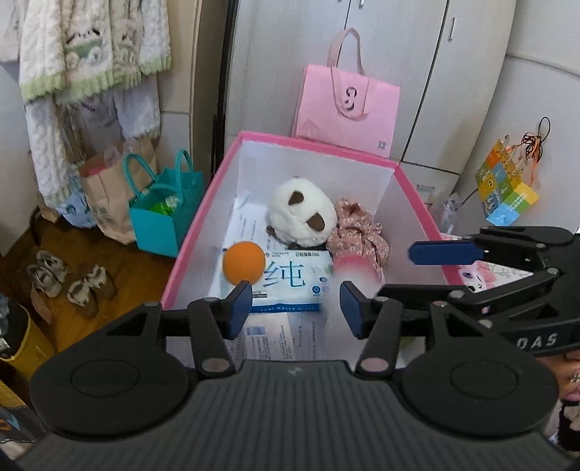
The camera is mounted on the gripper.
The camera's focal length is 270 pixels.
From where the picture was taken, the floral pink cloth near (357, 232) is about 12.2 inches away.
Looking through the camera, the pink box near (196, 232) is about 7.1 inches away.
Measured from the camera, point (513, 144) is 27.4 inches away.
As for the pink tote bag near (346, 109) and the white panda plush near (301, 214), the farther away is the pink tote bag.
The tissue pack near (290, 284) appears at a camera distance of 10.1 inches.
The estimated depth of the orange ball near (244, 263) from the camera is 9.3 inches.
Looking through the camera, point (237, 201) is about 14.1 inches away.
